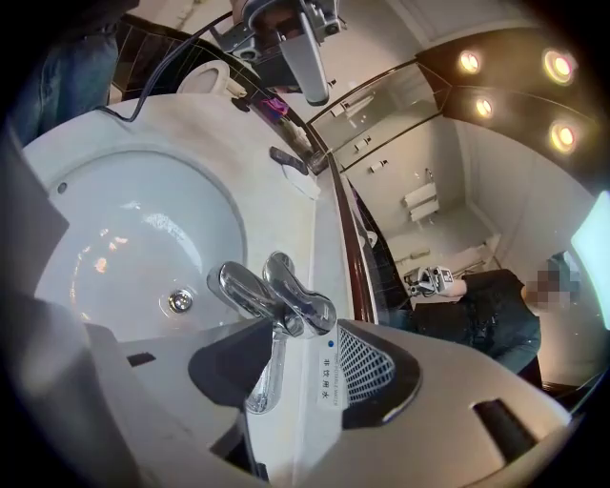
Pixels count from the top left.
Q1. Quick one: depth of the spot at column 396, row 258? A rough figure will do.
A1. 161 cm.

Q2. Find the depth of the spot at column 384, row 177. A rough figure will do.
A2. 123 cm.

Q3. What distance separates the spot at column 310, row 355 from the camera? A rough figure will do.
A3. 22 cm.

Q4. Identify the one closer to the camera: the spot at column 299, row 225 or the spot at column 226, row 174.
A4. The spot at column 226, row 174.

